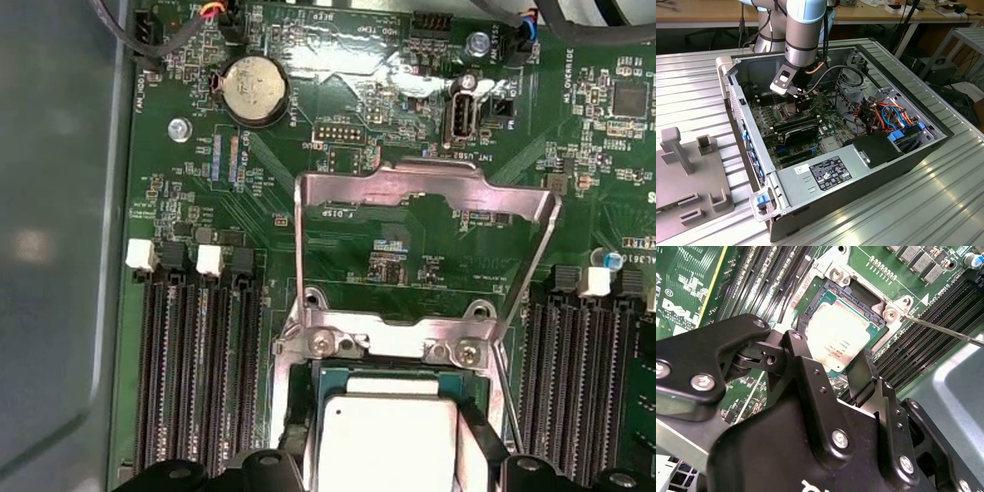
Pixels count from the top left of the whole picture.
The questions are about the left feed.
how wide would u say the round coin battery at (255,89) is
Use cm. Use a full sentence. The width of the round coin battery at (255,89) is 2cm.
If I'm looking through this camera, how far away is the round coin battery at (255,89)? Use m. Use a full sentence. In camera coordinates, the round coin battery at (255,89) has a depth of 0.16m.
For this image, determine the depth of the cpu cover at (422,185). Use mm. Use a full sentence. The cpu cover at (422,185) is at a depth of 110mm.
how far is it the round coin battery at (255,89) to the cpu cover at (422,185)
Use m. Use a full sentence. The real-world distance between the round coin battery at (255,89) and the cpu cover at (422,185) is approximately 0.07m.
